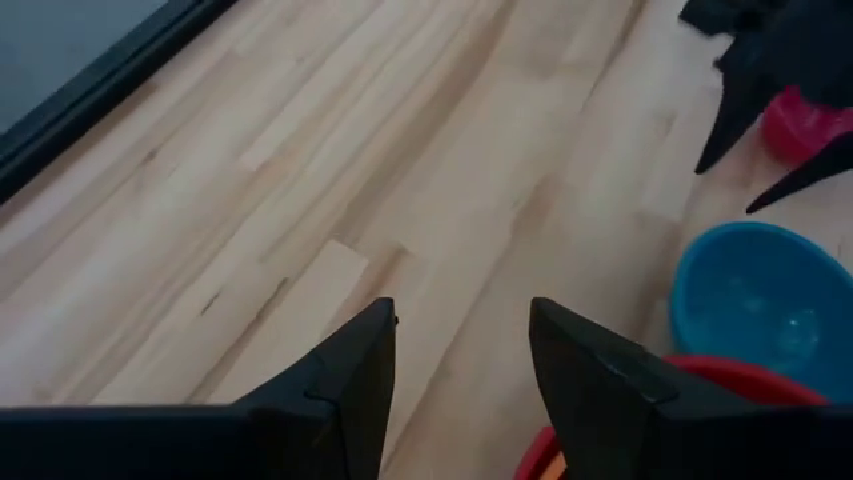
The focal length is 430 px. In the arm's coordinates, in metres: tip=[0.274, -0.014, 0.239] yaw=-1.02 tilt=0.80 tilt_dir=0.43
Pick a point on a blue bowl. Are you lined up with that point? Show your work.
Blue bowl: pixel (763, 291)
Going straight down, the gripper lands at: (405, 405)
Gap right in the picture ≈ 0.290 m
Gap up in the picture ≈ 0.087 m
Picture right, in the arm's axes = (cos(yaw), sin(yaw)) = (cos(-1.02), sin(-1.02)) = (0.523, -0.852)
Picture up, in the arm's axes = (-sin(yaw), cos(yaw)) = (0.852, 0.523)
Move = gap right × picture right + gap up × picture up = 0.290 × (0.523, -0.852) + 0.087 × (0.852, 0.523) = (0.226, -0.202) m
Target = tip + move = (0.274, -0.014) + (0.226, -0.202) = (0.500, -0.216) m
Length of the move = √(0.226² + (-0.202)²) = 0.303 m
Lined up (within 0.02 m)? 0.303 ≥ 0.02, so no
